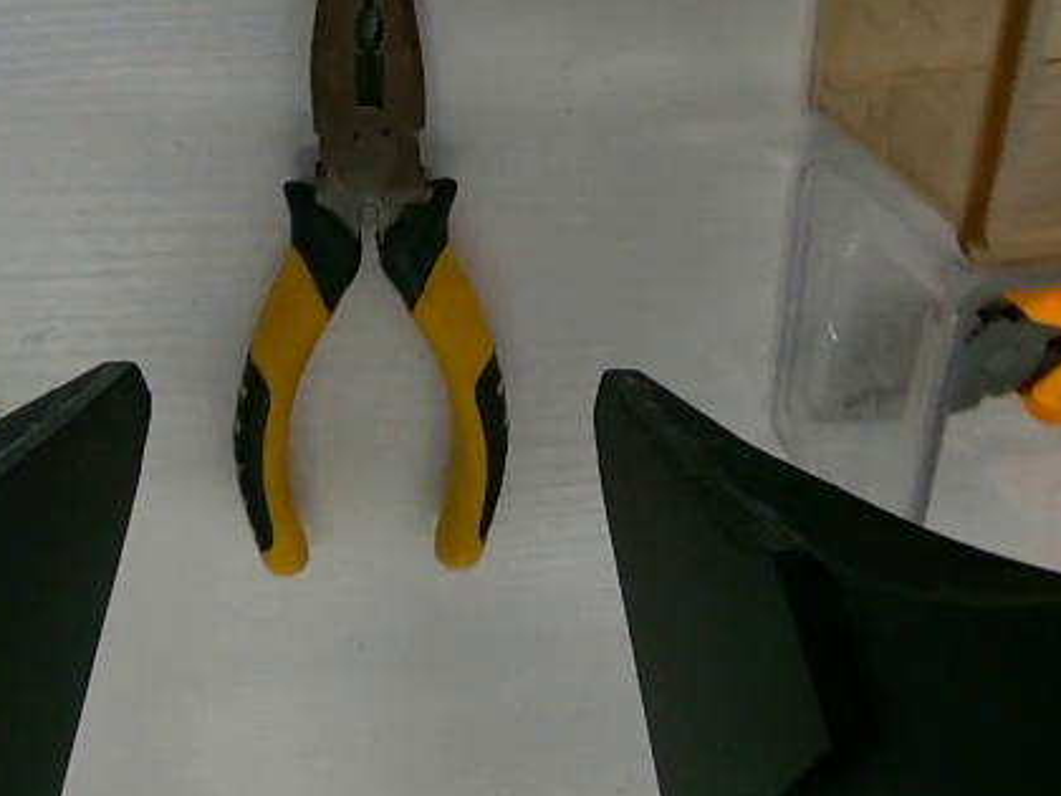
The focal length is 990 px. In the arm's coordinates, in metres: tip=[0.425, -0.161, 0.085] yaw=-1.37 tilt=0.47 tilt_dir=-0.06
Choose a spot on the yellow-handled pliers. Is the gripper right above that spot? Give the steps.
Yellow-handled pliers: at (367, 36)
Spot straight below the gripper: (344, 251)
Error right in the picture ≈ 0.006 m
Error up in the picture ≈ 0.043 m
Picture right, in the arm's axes = (cos(yaw), sin(yaw)) = (cos(-1.37), sin(-1.37)) = (0.199, -0.980)
Picture up, in the arm's axes = (-sin(yaw), cos(yaw)) = (0.980, 0.199)
Move = error right × picture right + error up × picture up = 0.006 × (0.199, -0.980) + 0.043 × (0.980, 0.199) = (0.043, 0.003) m
Goal = tip + move = (0.425, -0.161) + (0.043, 0.003) = (0.468, -0.158) m
Distance to move = √(0.043² + 0.003²) = 0.043 m
Lined up (within 0.02 m)? 0.043 ≥ 0.02, so no
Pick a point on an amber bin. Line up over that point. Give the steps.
Amber bin: at (1024, 61)
Spot straight below the gripper: (344, 251)
Error right in the picture ≈ 0.092 m
Error up in the picture ≈ 0.048 m
Picture right, in the arm's axes = (cos(yaw), sin(yaw)) = (cos(-1.37), sin(-1.37)) = (0.199, -0.980)
Picture up, in the arm's axes = (-sin(yaw), cos(yaw)) = (0.980, 0.199)
Move = error right × picture right + error up × picture up = 0.092 × (0.199, -0.980) + 0.048 × (0.980, 0.199) = (0.065, -0.081) m
Goal = tip + move = (0.425, -0.161) + (0.065, -0.081) = (0.490, -0.242) m
Distance to move = √(0.065² + (-0.081)²) = 0.104 m
Lined up before moving (within 0.02 m)? 0.104 ≥ 0.02, so no
